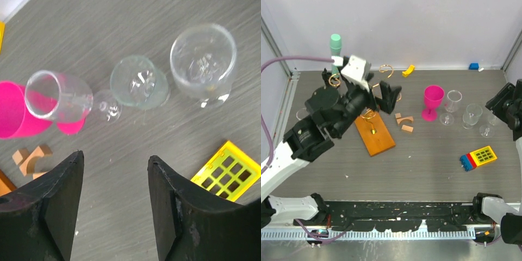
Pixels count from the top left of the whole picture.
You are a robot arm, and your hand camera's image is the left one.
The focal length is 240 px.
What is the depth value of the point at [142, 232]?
42.5 cm
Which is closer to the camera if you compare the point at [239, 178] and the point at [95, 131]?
the point at [239, 178]
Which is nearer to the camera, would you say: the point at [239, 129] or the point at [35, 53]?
the point at [239, 129]
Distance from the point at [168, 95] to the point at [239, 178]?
16.9 cm
